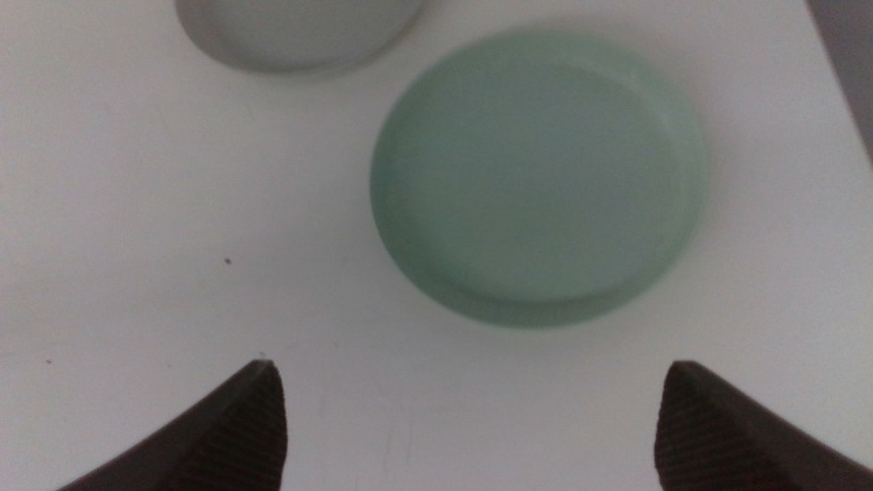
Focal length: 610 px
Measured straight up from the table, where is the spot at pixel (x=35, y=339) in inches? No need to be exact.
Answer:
0 inches
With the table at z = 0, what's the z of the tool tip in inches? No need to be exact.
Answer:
8 inches
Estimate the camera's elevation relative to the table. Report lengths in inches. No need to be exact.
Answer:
13 inches
